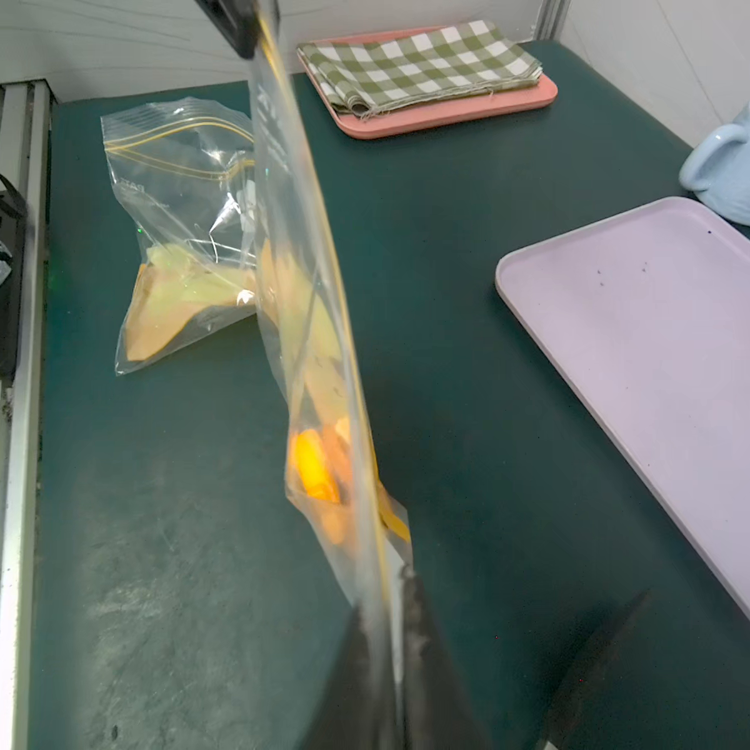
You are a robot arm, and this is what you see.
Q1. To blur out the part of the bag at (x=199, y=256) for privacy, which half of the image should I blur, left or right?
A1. left

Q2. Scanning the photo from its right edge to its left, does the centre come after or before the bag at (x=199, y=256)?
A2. before

